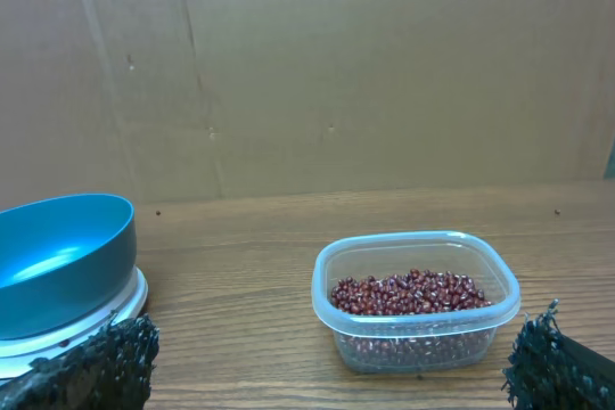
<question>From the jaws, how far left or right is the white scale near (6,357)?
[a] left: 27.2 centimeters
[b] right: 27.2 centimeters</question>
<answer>a</answer>
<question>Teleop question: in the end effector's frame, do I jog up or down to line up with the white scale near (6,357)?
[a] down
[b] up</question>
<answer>a</answer>
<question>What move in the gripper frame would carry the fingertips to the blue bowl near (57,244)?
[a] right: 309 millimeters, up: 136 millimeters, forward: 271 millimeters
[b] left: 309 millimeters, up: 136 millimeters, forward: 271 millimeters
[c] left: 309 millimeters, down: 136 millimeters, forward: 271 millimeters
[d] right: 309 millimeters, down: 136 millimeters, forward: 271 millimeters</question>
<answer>c</answer>
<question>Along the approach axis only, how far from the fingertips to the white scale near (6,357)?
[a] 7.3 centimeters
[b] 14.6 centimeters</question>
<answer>b</answer>
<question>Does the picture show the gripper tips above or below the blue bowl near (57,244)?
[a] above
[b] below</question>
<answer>b</answer>
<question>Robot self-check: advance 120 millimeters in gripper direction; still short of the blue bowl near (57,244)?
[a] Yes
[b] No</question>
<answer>a</answer>
